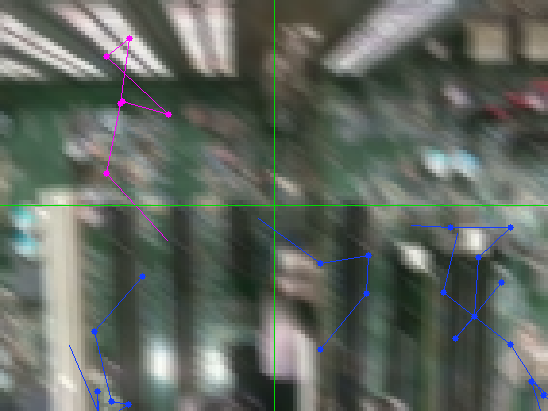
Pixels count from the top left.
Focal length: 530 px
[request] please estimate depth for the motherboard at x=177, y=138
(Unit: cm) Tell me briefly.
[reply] That's 18.8 cm.
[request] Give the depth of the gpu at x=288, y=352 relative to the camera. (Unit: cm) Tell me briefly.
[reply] It's roughly 12.6 cm from the lens.
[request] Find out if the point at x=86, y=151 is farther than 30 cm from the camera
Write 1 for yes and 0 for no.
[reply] 0
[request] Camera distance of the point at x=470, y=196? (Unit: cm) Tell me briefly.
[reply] 19.6 cm.
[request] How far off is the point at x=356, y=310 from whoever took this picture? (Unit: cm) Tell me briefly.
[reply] 19.4 cm or so.
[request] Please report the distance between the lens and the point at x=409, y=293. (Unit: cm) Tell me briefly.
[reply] 18.2 cm from the camera.
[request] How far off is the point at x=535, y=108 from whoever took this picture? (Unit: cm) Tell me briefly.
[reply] That's 18.3 cm.
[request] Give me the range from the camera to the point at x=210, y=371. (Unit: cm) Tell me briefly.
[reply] I'd say 19.5 cm.
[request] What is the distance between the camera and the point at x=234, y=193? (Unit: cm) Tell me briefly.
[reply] About 19.1 cm.
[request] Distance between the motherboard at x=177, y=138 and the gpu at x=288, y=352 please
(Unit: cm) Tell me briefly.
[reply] Close to 9.4 cm.
